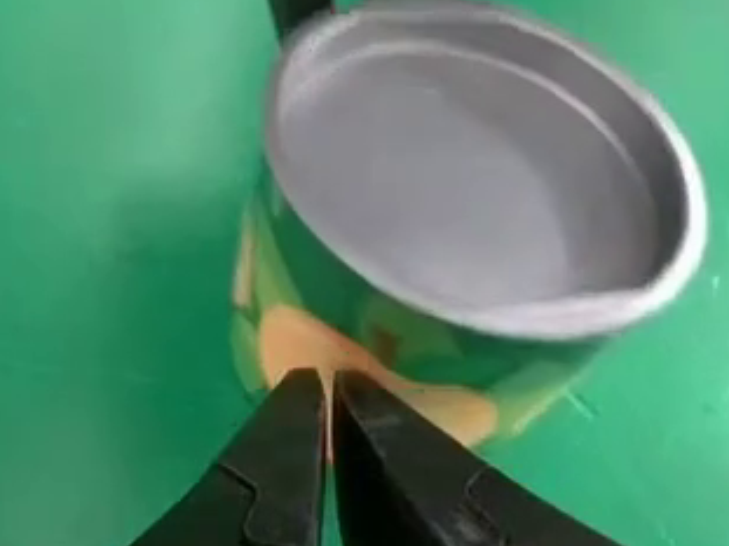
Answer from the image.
Verify: the spot at x=169, y=57 has smaller depth from the camera than the spot at x=568, y=289. Reply YES or NO.
=> NO
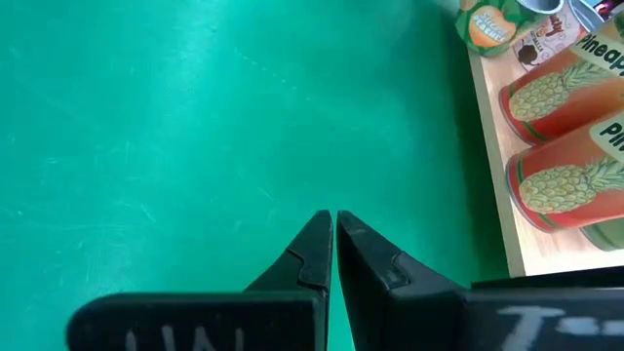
Verify: the spot at x=117, y=51 has smaller depth from the camera than the spot at x=49, y=264. Reply YES or NO.
=> NO
